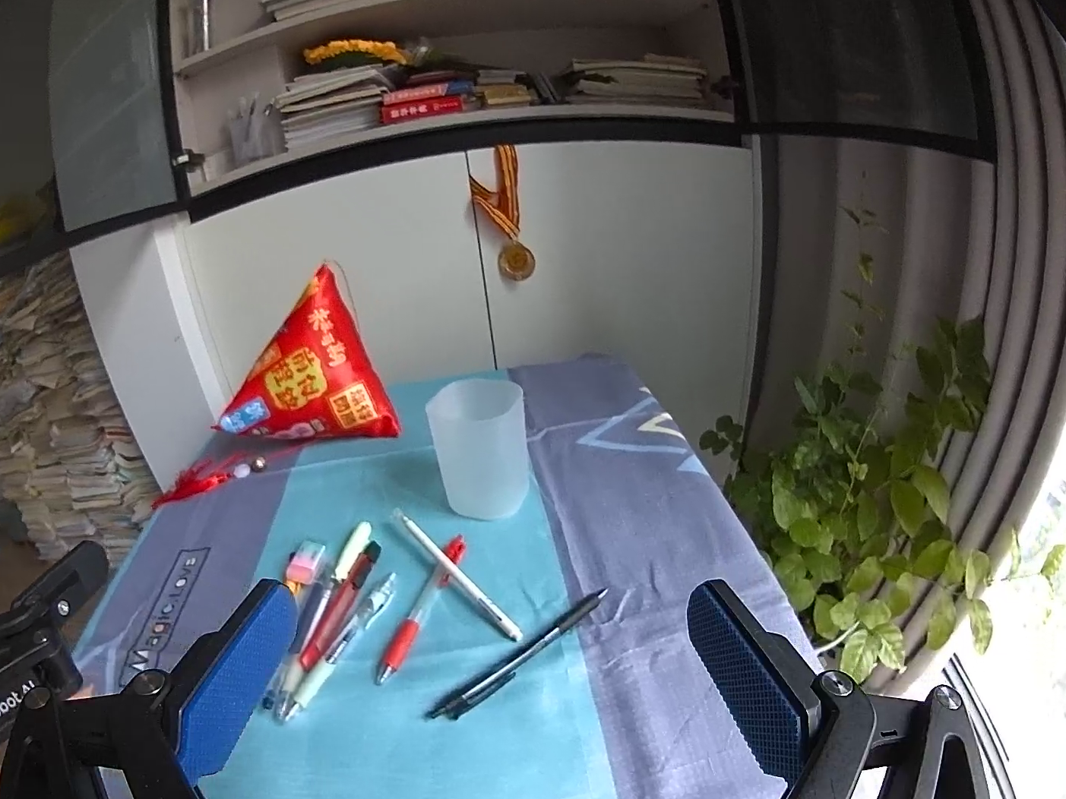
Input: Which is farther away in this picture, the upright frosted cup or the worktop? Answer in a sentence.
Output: The more distant is the upright frosted cup.
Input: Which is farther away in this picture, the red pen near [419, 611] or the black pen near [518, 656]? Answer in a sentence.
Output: The more distant is the red pen.
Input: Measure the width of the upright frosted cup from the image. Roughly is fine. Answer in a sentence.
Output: That'd be about 7cm.
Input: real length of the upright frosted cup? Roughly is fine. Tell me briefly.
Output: Somewhere around 12cm.
